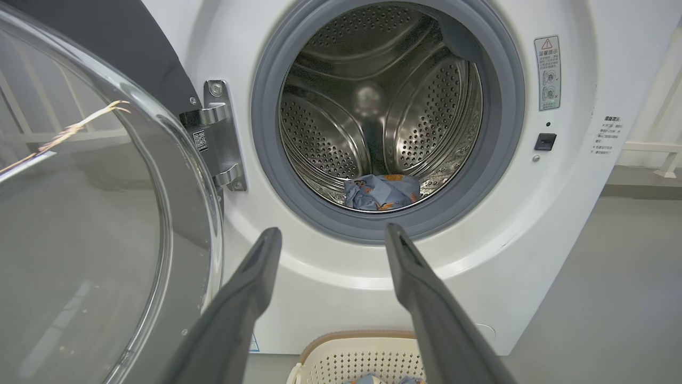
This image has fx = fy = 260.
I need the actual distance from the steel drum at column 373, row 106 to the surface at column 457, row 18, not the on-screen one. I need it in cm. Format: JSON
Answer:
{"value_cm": 35.1}
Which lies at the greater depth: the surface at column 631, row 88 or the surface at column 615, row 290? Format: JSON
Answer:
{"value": "surface at column 615, row 290"}
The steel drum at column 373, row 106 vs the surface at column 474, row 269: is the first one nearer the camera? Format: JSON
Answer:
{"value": false}
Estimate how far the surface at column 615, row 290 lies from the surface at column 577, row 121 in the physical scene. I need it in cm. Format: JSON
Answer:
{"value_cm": 68.8}
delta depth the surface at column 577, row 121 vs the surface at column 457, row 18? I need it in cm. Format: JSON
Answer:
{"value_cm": 3.9}
